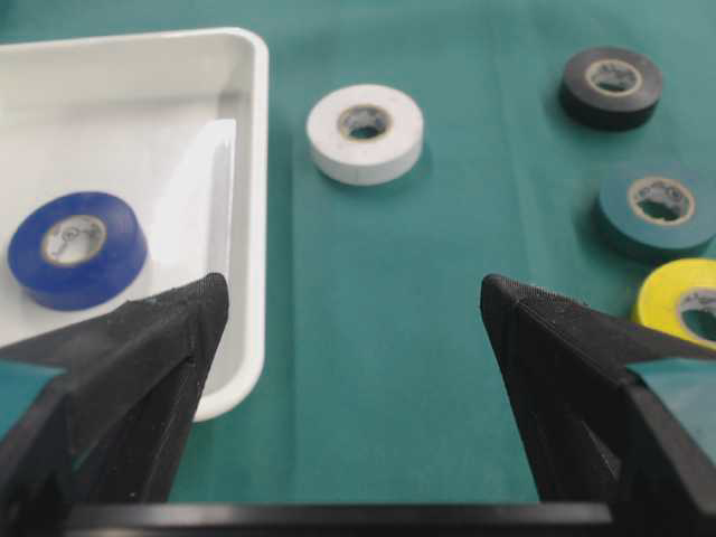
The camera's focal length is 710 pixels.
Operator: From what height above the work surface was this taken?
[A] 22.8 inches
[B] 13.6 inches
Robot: B
